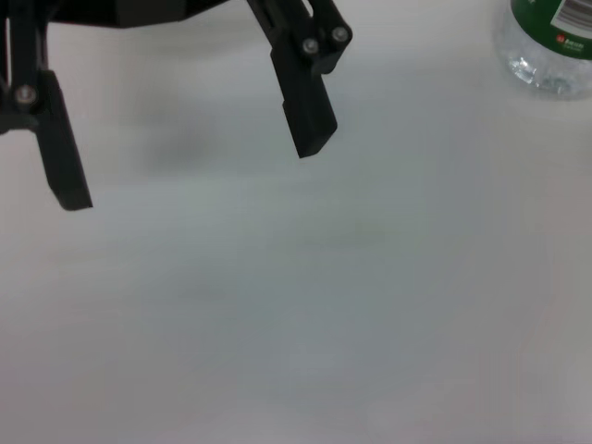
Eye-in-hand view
farther from camera: the spot at column 247, row 354 or the spot at column 362, row 76? Answer: The spot at column 362, row 76.
farther from camera: the spot at column 239, row 59 or the spot at column 530, row 289? Answer: The spot at column 239, row 59.
farther from camera: the spot at column 462, row 74 or the spot at column 404, row 241? Answer: The spot at column 462, row 74.
Quick one: depth of the spot at column 487, row 57? Round it. Answer: 28cm.
The spot at column 487, row 57 to the spot at column 530, row 289, how far? Round it. Answer: 12cm.
